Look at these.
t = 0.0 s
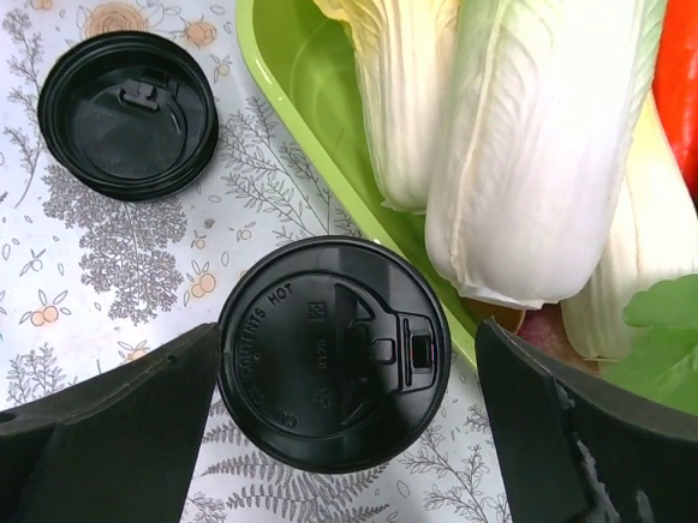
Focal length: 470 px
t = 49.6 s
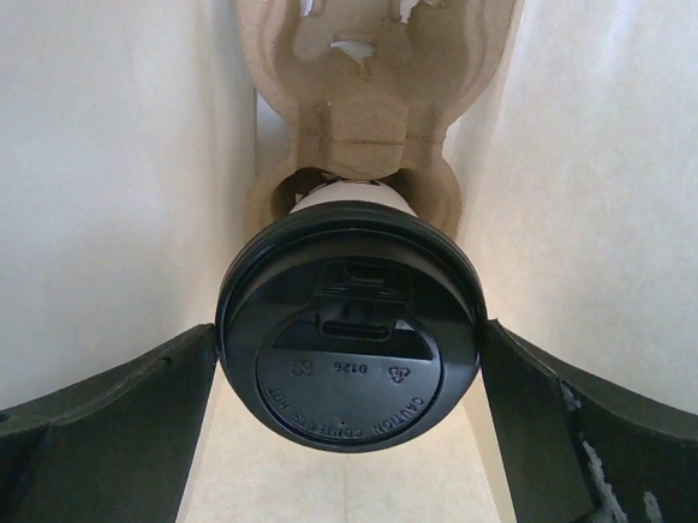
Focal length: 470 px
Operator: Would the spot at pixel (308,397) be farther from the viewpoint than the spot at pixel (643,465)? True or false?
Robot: True.
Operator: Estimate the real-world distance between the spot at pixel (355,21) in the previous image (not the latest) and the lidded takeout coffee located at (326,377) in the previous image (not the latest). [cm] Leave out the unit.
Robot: 17.8
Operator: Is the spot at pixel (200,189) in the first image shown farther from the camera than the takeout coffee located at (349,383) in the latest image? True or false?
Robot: True.
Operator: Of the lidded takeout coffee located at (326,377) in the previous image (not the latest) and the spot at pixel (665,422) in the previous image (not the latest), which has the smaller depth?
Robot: spot at pixel (665,422) in the previous image (not the latest)
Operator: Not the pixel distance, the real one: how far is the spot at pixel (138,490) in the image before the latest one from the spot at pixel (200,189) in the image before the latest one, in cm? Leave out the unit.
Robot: 23.0
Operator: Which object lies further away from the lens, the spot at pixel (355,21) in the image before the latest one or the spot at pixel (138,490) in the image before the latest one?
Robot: spot at pixel (355,21) in the image before the latest one
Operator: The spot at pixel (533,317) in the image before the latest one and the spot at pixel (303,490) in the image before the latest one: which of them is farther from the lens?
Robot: spot at pixel (303,490) in the image before the latest one
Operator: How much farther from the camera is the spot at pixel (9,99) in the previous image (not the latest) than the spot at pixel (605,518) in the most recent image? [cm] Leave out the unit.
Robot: 22.9
